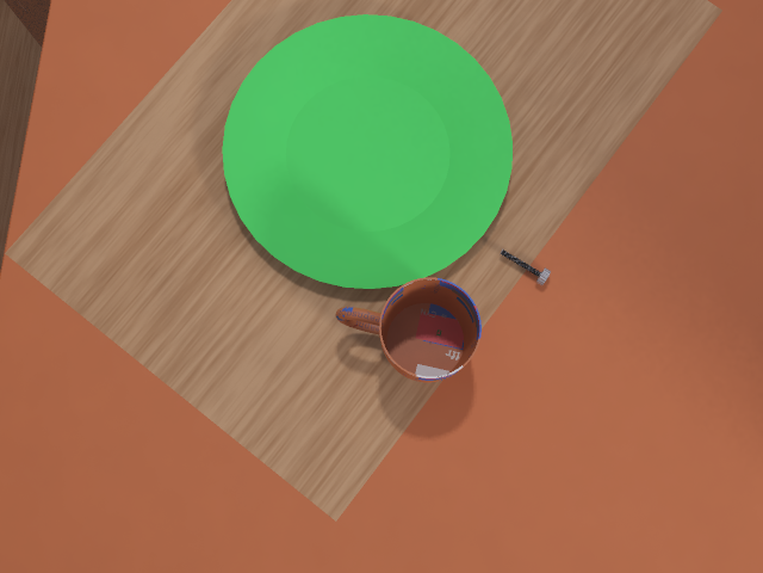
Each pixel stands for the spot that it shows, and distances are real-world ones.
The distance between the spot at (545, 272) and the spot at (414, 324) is 4.6 inches.
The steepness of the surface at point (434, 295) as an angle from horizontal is 84 degrees.
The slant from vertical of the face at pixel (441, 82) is 74 degrees.
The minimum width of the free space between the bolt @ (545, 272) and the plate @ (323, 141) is 0.8 inches.
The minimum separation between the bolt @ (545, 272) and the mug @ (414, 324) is 2.5 inches.
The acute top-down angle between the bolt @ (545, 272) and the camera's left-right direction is 32 degrees.
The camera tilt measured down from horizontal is 78 degrees.
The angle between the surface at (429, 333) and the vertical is 90 degrees.
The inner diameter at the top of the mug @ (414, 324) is 2.9 inches.
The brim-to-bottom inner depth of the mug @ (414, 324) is 2.7 inches.
